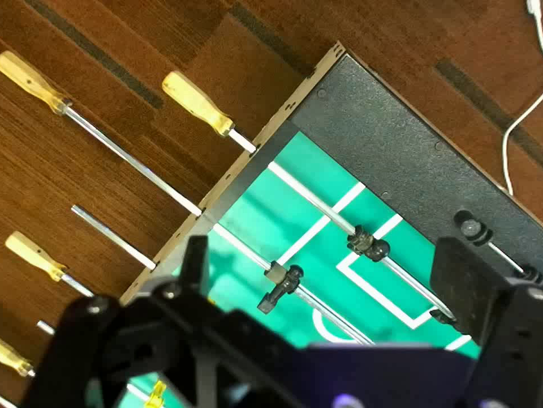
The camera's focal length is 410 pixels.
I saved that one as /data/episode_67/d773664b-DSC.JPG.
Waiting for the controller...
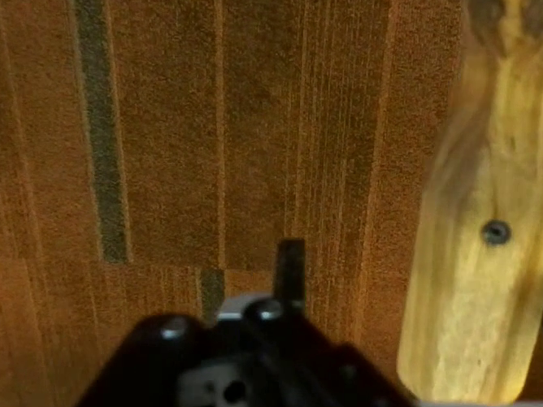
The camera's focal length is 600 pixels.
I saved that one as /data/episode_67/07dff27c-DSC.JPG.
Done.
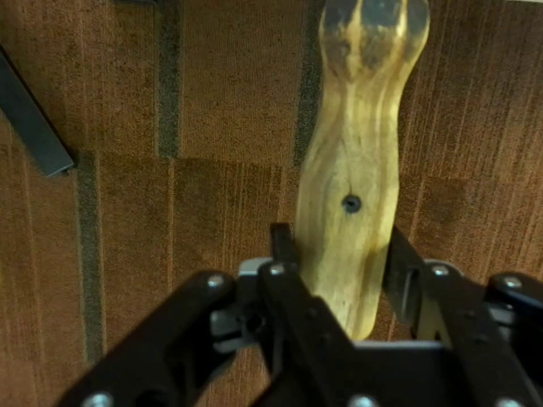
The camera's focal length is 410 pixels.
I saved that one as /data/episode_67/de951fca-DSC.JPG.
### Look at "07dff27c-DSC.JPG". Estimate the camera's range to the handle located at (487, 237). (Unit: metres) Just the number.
0.13

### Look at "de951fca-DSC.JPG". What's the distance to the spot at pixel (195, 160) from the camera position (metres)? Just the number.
0.99

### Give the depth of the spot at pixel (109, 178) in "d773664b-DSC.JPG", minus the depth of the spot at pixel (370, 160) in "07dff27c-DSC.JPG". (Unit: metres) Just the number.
0.59

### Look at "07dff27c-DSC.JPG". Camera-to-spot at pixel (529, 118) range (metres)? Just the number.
0.13

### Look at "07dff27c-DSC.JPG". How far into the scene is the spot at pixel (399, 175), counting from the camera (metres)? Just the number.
1.05

